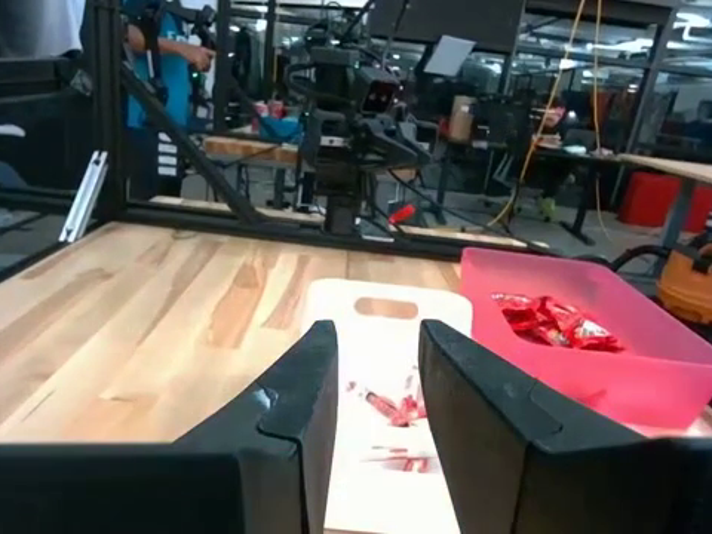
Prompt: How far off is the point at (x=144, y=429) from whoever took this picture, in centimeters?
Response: 33.2 cm

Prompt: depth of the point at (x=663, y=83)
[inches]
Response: 166.7 in

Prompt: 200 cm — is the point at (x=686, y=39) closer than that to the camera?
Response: no

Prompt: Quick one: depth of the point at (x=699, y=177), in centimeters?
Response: 284.1 cm

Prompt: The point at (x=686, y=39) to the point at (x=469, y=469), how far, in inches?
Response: 211.2 in

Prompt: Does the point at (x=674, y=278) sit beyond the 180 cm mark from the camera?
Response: yes

